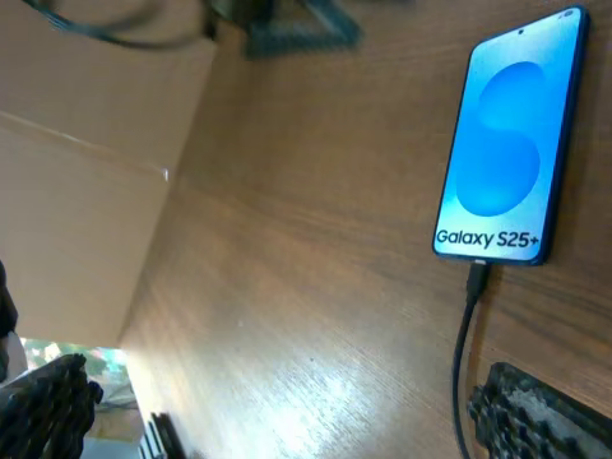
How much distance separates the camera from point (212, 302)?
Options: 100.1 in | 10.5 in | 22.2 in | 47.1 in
22.2 in
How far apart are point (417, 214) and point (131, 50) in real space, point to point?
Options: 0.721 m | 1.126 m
0.721 m
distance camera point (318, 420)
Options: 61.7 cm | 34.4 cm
34.4 cm
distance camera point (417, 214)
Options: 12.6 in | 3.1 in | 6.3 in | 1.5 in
12.6 in
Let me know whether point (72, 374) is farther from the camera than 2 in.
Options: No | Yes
Yes
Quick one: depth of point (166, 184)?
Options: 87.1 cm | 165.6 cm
87.1 cm
